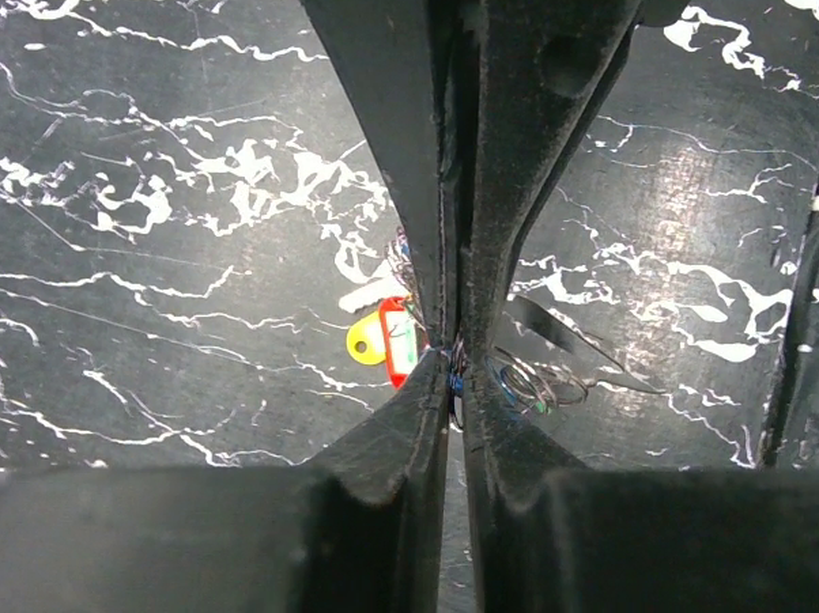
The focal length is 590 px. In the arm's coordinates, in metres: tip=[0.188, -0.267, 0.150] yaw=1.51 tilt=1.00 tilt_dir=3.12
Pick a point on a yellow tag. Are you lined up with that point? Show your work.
Yellow tag: pixel (363, 337)
Spot straight below the gripper: (453, 362)
Gap right in the image ≈ -0.055 m
Gap up in the image ≈ 0.012 m
Image right, in the arm's axes = (cos(yaw), sin(yaw)) = (cos(1.51), sin(1.51)) = (0.061, 0.998)
Image up, in the arm's axes = (-sin(yaw), cos(yaw)) = (-0.998, 0.061)
Move = gap right × image right + gap up × image up = -0.055 × (0.061, 0.998) + 0.012 × (-0.998, 0.061) = (-0.015, -0.054) m
New position = tip + move = (0.188, -0.267) + (-0.015, -0.054) = (0.173, -0.321) m
Length of the move = √((-0.015)² + (-0.054)²) = 0.056 m
Lined up (within 0.02 m)? 0.056 ≥ 0.02, so no
